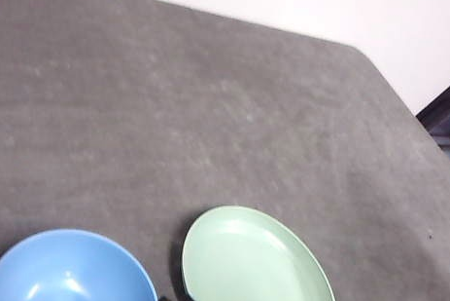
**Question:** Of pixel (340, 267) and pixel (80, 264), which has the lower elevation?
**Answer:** It's pixel (340, 267).

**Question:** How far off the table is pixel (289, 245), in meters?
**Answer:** Its height is 0.017 metres.

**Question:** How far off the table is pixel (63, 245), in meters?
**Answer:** It's 0.038 metres up.

